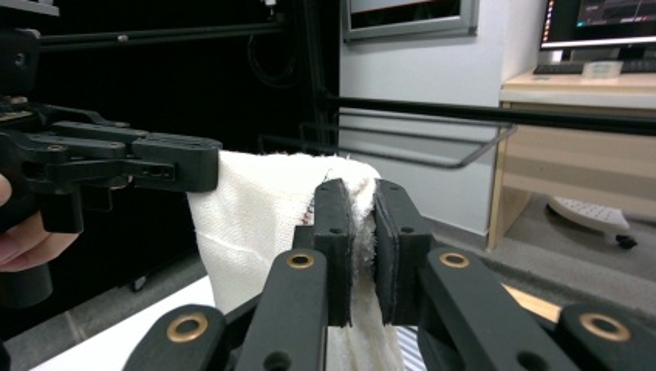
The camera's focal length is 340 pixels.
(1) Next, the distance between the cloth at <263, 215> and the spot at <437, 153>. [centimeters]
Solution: 145.0 cm
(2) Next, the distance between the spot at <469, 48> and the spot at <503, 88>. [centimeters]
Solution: 19.6 cm
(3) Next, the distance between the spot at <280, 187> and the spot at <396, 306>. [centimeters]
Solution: 9.1 cm
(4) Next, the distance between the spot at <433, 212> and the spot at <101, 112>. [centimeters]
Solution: 141.8 cm
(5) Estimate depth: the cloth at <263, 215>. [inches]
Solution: 6.5 in
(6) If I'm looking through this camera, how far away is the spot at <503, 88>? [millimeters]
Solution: 1221 mm
